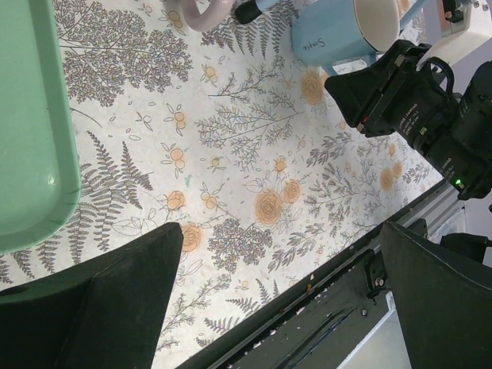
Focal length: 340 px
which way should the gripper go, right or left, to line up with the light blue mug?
Right.
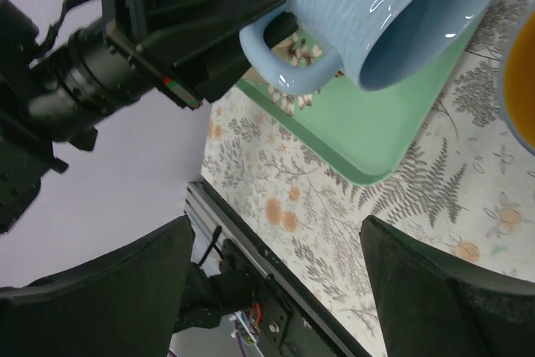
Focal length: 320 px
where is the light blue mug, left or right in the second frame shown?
Right.
